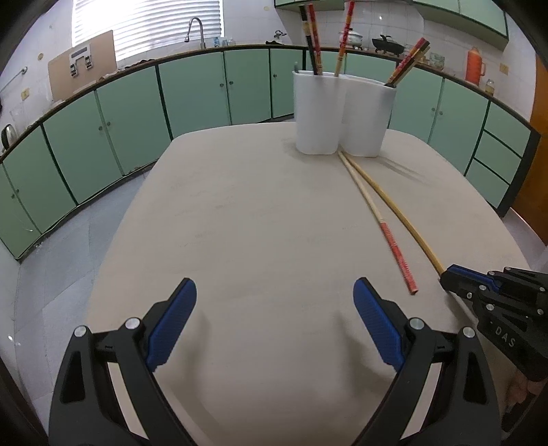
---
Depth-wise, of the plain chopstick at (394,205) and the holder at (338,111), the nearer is the plain chopstick.
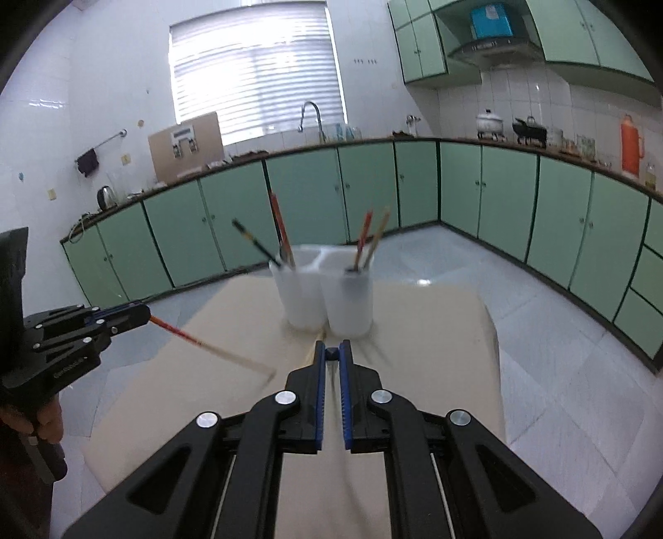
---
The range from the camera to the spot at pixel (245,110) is 165.1 cm.
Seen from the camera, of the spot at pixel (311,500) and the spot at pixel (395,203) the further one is the spot at pixel (395,203).
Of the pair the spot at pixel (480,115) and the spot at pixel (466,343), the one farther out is the spot at pixel (480,115).
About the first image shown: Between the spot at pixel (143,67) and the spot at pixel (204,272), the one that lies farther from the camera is the spot at pixel (143,67).
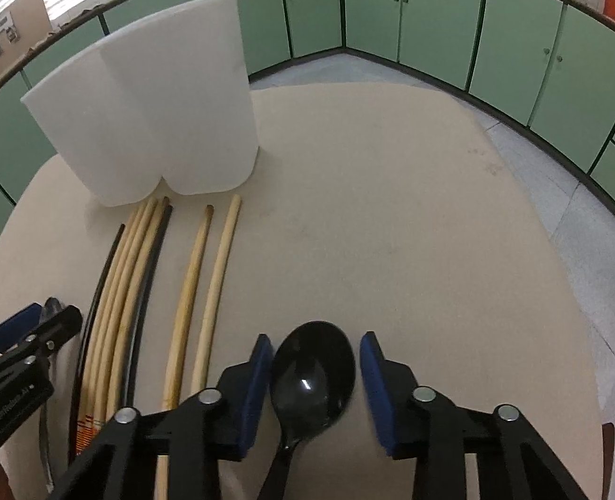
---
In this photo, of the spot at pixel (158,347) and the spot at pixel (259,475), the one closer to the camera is the spot at pixel (259,475).
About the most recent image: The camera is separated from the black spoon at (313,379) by 9.6 cm.
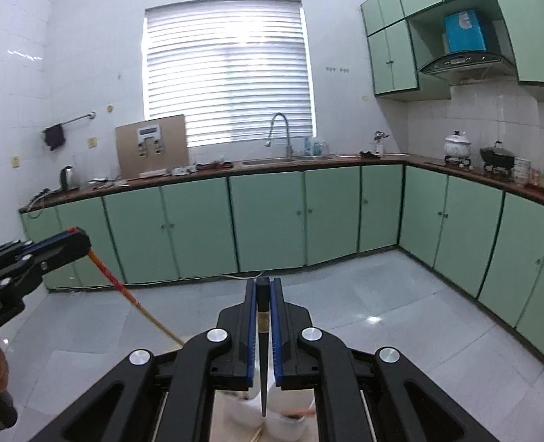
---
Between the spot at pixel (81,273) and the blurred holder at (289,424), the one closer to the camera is the blurred holder at (289,424).
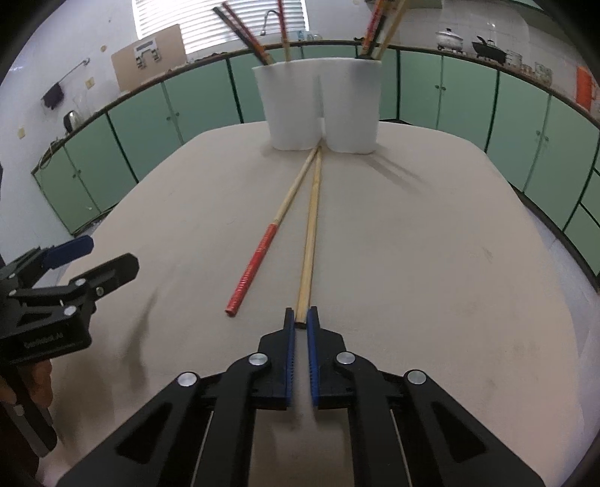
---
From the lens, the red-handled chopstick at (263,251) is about 16.4 cm away.
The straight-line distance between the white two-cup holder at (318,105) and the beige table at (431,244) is 20.3 cm.
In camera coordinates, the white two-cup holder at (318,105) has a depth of 23.2 cm.
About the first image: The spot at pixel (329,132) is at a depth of 27.7 cm.
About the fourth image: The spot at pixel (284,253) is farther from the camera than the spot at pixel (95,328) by 55.8 cm.
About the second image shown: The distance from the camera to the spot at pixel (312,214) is 168.7 cm.
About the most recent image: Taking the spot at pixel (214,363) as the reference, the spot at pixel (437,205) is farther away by 6.6 cm.
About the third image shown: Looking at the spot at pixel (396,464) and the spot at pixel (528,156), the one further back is the spot at pixel (528,156).
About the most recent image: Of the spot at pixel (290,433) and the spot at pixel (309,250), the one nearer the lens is the spot at pixel (290,433).
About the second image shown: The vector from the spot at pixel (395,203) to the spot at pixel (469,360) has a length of 172.9 cm.
